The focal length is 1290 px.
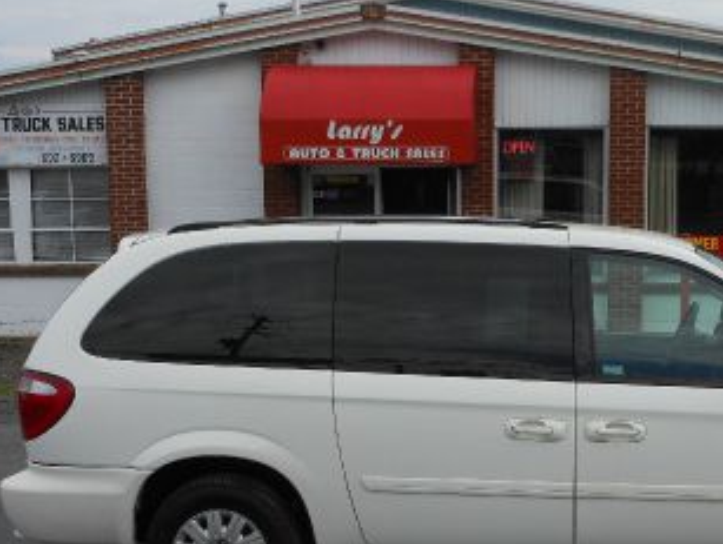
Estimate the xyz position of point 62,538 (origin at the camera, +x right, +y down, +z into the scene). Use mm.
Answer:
(-1289, 1157, 5705)

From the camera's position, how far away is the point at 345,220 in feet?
19.5

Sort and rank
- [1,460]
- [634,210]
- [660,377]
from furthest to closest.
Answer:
1. [634,210]
2. [1,460]
3. [660,377]

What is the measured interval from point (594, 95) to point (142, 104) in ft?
17.3

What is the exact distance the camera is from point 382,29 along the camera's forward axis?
1511 centimetres

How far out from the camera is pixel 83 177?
15.9 metres

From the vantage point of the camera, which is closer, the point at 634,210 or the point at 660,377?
the point at 660,377

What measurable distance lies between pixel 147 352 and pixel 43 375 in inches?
17.7

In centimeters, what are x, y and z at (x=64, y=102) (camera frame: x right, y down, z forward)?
(-342, -196, 1569)

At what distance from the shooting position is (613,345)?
539 centimetres

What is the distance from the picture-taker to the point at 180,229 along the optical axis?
19.7 ft

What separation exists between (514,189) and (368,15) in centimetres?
259

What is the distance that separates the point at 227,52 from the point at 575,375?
10.7m

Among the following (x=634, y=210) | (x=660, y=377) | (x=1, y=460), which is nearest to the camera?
(x=660, y=377)

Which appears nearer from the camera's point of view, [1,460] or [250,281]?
[250,281]

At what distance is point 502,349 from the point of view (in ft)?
17.9

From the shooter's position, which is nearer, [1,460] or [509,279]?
[509,279]

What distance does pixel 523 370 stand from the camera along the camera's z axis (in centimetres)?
539

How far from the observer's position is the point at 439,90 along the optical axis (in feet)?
47.8

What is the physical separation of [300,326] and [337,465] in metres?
0.62

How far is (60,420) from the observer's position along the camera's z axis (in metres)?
5.63

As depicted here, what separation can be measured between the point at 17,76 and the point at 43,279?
7.72 feet

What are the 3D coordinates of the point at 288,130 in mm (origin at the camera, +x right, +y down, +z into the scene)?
(-789, -1555, 14568)
